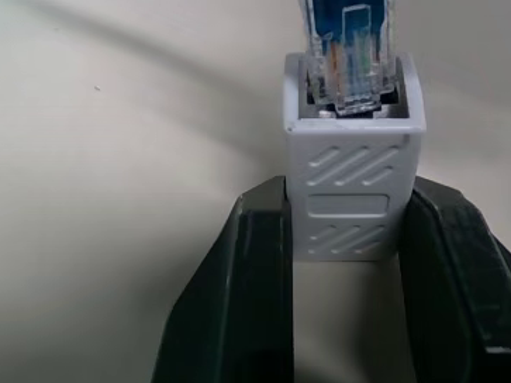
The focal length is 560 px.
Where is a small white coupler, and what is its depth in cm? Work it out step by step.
Location: (352, 179)
Endpoints: (289, 157), (418, 157)
Span in the image = 418 − 289 = 129 px
Actual span ≈ 1.9 cm
Depth = focal length × actual span ÷ span in the image = 560 × 1.9 ÷ 129 = 8.2 cm
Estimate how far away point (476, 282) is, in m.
0.066
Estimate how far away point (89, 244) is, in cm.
10.3
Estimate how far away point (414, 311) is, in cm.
8.3
